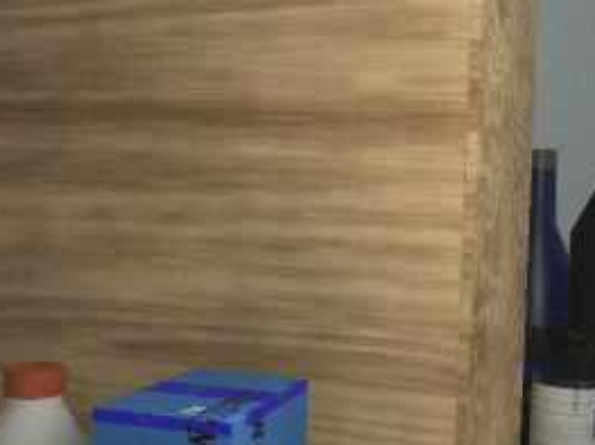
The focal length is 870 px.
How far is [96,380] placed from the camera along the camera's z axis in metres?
0.531

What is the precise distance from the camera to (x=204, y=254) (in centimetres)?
49.8

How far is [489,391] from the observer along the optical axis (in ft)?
1.602

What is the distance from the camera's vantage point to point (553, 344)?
0.713 meters

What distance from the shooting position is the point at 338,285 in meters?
0.464

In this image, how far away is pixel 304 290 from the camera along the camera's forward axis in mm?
472

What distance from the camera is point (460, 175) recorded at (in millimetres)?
434

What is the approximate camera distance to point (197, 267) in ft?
1.640
